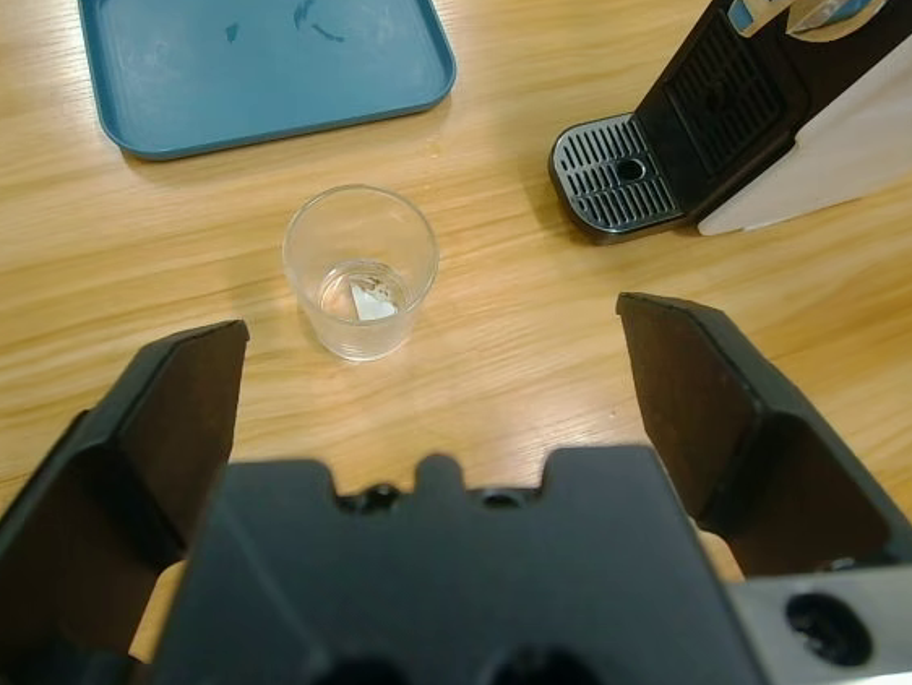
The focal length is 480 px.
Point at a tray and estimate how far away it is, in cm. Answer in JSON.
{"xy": [224, 43], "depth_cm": 33.6}
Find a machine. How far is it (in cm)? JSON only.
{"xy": [791, 106], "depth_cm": 23.2}
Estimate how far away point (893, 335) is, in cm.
35.0
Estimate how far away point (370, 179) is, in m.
0.327
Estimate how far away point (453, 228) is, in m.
0.326
